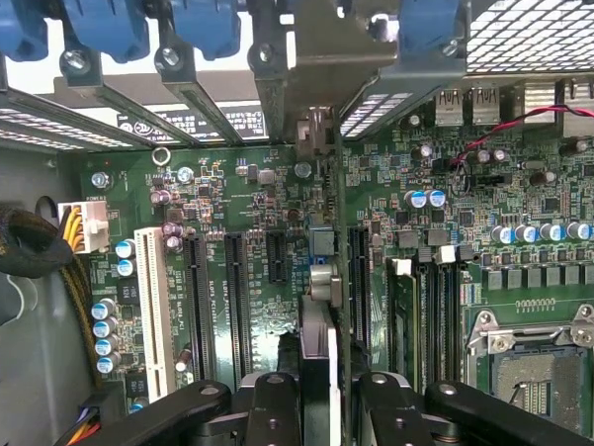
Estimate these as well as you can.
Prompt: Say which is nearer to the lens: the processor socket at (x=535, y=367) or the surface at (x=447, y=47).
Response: surface at (x=447, y=47)

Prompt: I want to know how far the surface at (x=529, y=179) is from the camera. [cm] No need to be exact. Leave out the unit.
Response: 20

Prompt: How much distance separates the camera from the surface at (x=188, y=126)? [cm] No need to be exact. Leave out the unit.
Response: 19

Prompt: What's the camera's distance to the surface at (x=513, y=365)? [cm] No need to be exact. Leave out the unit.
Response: 20

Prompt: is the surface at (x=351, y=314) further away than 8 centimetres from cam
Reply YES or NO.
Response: YES.

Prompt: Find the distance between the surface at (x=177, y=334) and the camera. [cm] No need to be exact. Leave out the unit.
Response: 20

